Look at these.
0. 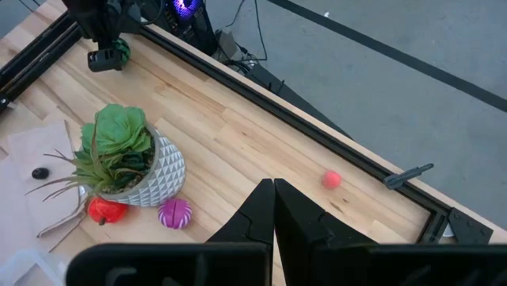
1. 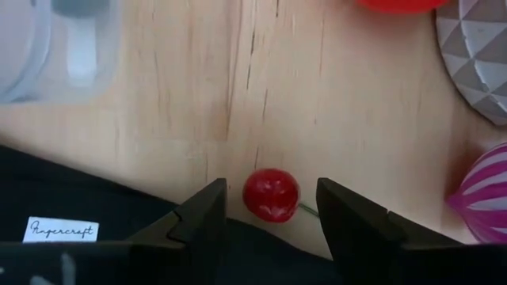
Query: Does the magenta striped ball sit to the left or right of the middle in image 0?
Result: left
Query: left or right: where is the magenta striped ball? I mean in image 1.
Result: right
